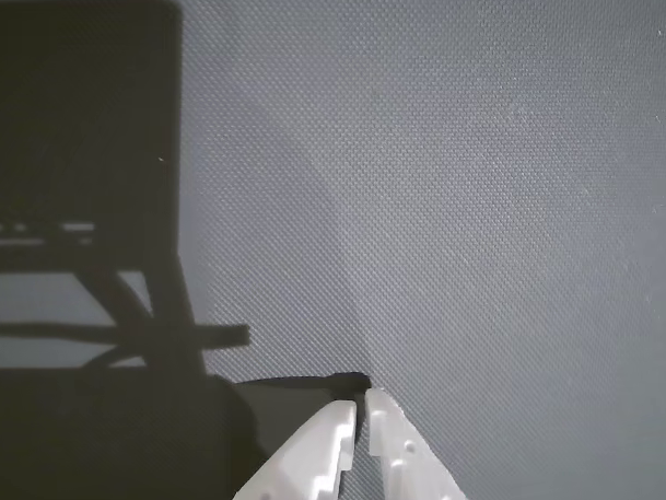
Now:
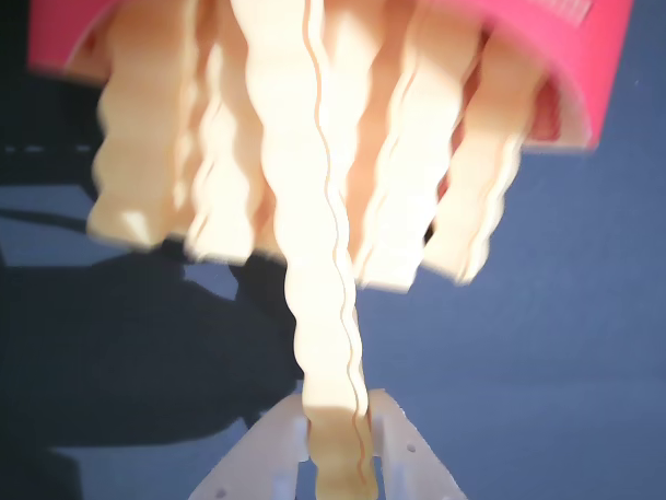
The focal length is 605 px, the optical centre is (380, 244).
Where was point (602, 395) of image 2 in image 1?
out of view
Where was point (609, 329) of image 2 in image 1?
out of view
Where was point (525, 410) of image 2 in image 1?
out of view
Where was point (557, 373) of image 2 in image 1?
out of view
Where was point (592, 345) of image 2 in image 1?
out of view
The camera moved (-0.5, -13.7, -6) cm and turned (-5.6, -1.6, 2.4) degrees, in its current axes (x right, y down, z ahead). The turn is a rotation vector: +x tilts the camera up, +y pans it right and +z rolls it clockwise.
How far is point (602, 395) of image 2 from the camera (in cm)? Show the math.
Match in image 1: out of view, so can't triangulate
Estimated depth ≈ 16.7 cm
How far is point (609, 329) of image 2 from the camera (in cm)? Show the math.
Match in image 1: out of view, so can't triangulate
Estimated depth ≈ 16.2 cm
